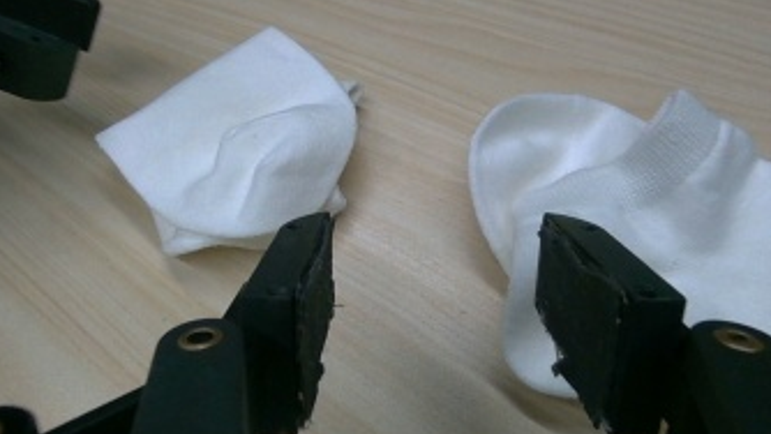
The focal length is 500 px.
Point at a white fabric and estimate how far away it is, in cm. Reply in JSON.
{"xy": [231, 153], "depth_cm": 16.6}
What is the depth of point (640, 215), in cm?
13.9
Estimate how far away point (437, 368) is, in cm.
13.9
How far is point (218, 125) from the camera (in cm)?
18.3
